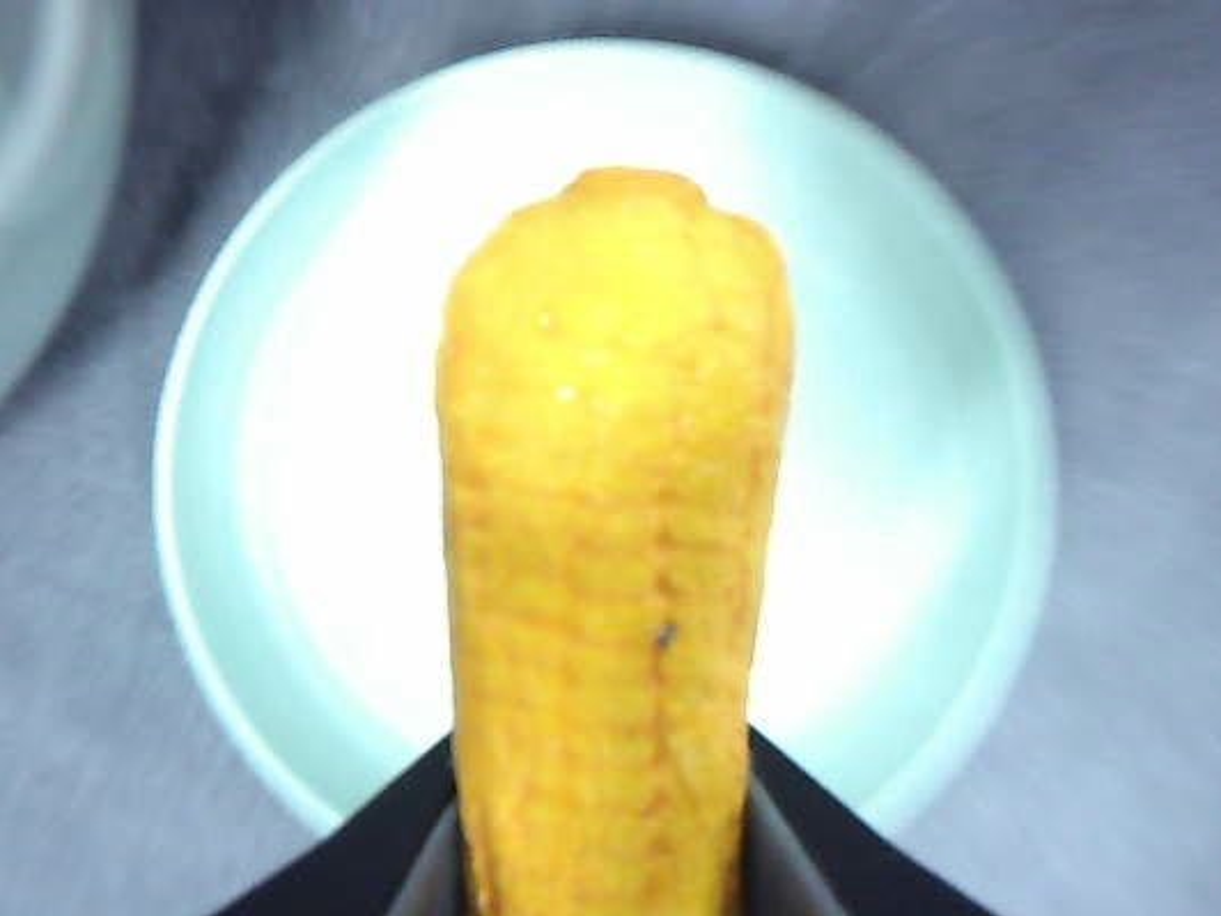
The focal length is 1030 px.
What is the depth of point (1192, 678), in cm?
28.2
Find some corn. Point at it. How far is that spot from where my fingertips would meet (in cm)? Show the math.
Where the fingertips would meet: pixel (603, 747), depth ≈ 13.4 cm
Corn: pixel (613, 361), depth ≈ 8.7 cm
Forward = object depth − fingertip depth = 8.7 − 13.4 = -4.7 cm
Right of the fingertips ≈ 0.1 cm
Down from the fingertips ≈ -4.2 cm
Straight-line distance = √(forward² + right² + down²) = √((-4.7)² + 0.1² + (-4.2)²) = 6.3 cm
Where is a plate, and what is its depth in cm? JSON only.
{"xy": [297, 476], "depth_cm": 25.2}
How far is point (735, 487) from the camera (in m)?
0.093
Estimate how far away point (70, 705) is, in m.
0.271
